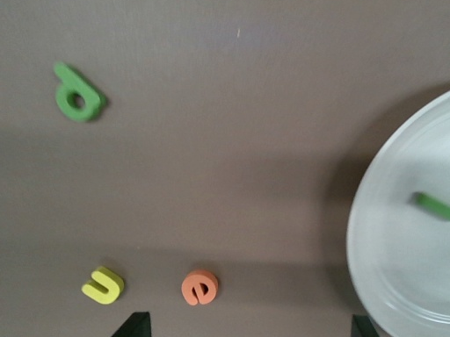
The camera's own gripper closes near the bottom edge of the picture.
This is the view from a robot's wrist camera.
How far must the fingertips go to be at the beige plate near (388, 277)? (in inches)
about 4.8in
